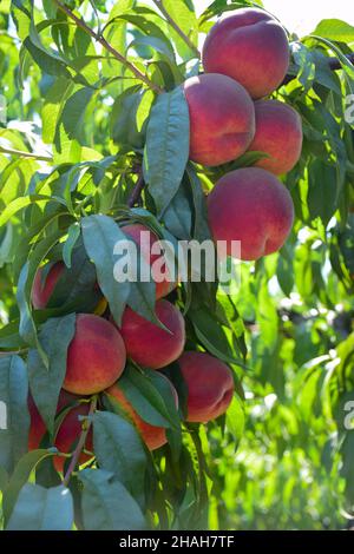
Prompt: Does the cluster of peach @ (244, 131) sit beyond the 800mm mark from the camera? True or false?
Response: True

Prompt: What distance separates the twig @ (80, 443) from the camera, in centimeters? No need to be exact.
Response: 101

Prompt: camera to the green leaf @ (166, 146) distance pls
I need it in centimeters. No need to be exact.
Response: 107

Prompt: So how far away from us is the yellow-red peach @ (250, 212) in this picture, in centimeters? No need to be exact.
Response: 111

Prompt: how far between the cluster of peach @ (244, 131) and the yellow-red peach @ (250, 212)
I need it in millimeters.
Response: 70

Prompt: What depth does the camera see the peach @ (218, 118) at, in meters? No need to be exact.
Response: 1.10

